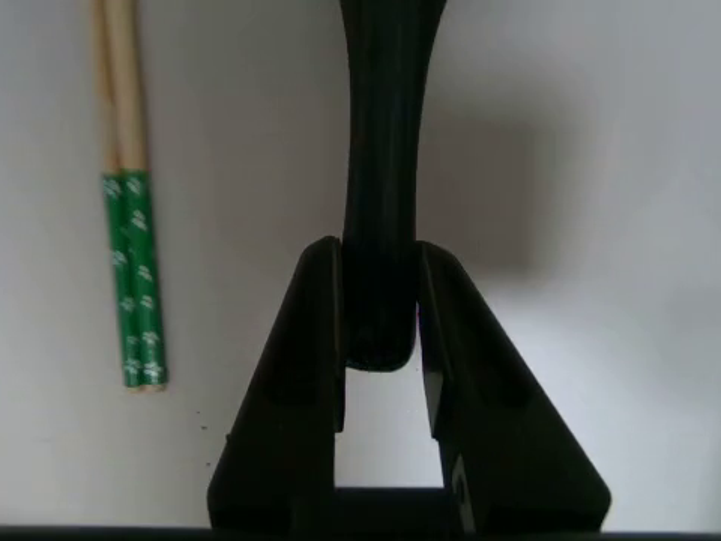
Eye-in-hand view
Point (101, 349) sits 0.187 m from the camera.
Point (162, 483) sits 0.203 m from the camera.
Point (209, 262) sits 0.177 m from the camera.
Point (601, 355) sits 0.187 m from the camera.
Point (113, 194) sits 0.162 m from the camera.
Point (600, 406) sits 0.192 m from the camera.
